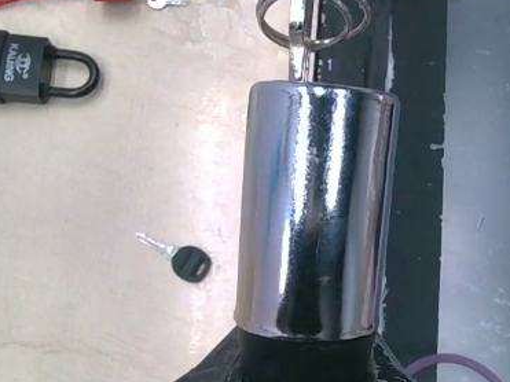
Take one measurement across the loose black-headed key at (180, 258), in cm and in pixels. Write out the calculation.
True size ≈ 6.4 cm
Edges: (137, 237), (208, 272)
Size in pixels = √((208 - 137)² + (272 - 237)²) = 79 px
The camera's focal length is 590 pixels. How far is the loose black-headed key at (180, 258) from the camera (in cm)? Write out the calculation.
Depth = focal length · true size / size in pixels = 590 · 6.4 / 79 = 47.8 cm
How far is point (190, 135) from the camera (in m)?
0.488
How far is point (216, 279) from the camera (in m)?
0.464
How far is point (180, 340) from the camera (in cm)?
45.2
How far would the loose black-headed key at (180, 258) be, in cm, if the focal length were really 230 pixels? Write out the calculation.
Depth = focal length · true size / size in pixels = 230 · 6.4 / 79 = 18.6 cm
